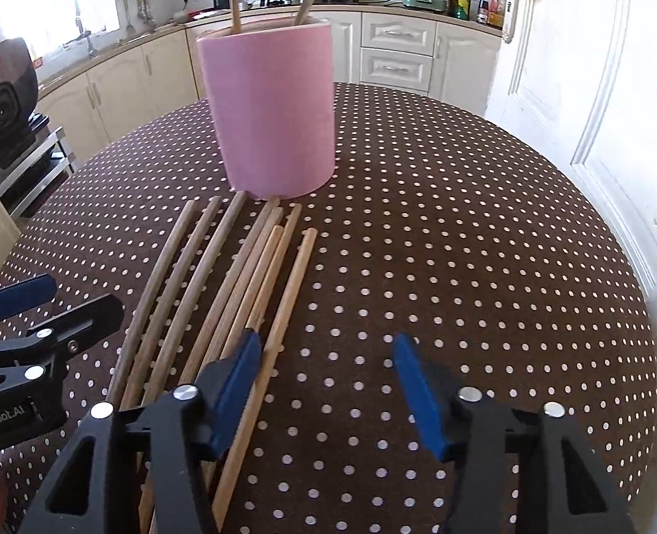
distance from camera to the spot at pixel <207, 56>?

12cm

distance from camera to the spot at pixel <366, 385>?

12cm

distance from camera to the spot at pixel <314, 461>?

10cm

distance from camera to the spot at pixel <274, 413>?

11cm

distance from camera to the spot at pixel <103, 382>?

11cm

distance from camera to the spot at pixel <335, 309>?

14cm

